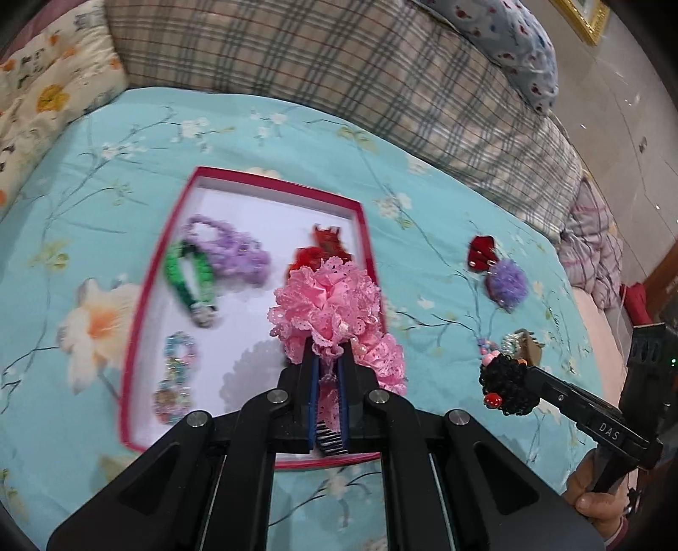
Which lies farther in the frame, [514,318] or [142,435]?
[514,318]

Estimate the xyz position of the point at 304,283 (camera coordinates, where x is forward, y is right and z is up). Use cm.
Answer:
(13.0, -1.1, -0.3)

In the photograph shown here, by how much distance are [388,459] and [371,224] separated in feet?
1.11

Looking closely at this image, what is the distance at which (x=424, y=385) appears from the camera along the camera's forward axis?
0.26m

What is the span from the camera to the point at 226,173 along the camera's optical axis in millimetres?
276

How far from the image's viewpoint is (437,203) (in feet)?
1.43

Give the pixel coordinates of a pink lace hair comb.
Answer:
[326, 301]

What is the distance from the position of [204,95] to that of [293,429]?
1.631ft

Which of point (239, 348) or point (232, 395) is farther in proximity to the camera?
point (239, 348)

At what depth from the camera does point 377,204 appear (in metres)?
0.38

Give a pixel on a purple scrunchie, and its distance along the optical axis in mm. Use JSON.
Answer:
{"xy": [231, 248], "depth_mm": 232}

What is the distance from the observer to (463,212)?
450 millimetres

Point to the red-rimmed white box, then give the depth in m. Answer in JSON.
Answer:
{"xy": [163, 250], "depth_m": 0.206}

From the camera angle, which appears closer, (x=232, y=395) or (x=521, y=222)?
(x=232, y=395)

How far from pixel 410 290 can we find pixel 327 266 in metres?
0.22

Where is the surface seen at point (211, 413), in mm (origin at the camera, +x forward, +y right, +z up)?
(166, -87, -103)

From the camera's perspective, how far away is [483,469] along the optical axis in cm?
4.8

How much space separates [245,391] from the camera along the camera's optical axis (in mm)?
187

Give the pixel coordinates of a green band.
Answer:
(191, 278)

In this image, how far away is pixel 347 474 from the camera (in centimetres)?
16.7

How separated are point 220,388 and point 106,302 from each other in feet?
0.42

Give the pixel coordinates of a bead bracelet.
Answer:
[176,373]
